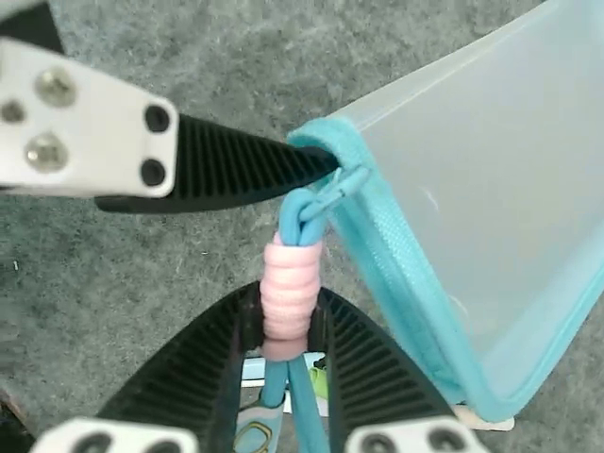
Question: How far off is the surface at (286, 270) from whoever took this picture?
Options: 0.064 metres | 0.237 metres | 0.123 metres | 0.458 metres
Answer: 0.123 metres

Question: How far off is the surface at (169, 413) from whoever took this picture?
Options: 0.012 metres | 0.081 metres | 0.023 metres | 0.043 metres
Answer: 0.081 metres

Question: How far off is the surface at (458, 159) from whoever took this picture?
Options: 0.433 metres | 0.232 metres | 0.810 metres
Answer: 0.232 metres

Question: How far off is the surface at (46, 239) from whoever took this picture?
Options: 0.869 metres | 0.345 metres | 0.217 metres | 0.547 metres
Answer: 0.217 metres

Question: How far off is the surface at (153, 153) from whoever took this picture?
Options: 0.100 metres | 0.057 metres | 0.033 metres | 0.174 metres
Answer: 0.100 metres

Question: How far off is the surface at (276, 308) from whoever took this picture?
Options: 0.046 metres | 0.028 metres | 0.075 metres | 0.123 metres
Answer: 0.123 metres

